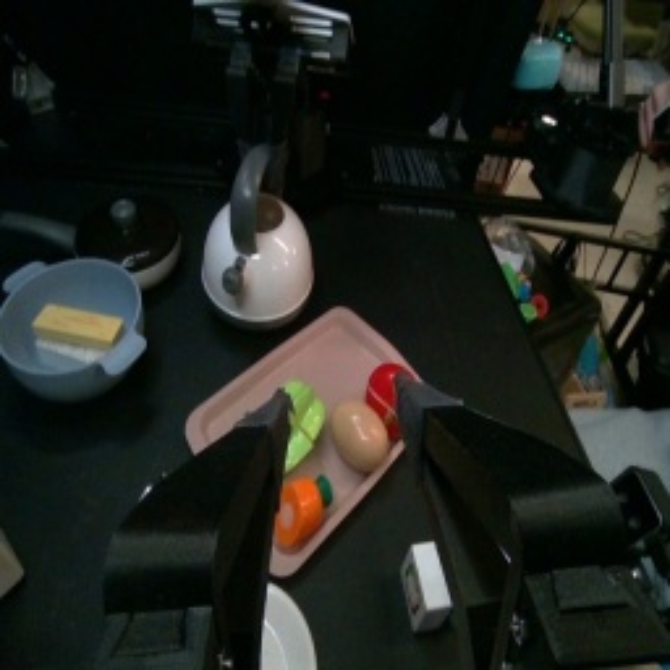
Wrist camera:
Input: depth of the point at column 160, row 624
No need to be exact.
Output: approximately 7 centimeters
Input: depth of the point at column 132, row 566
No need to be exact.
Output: approximately 7 centimeters
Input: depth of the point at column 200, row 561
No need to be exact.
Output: approximately 7 centimeters
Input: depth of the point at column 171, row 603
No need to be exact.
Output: approximately 7 centimeters
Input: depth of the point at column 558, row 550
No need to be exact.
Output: approximately 7 centimeters
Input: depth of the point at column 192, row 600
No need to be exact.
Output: approximately 7 centimeters
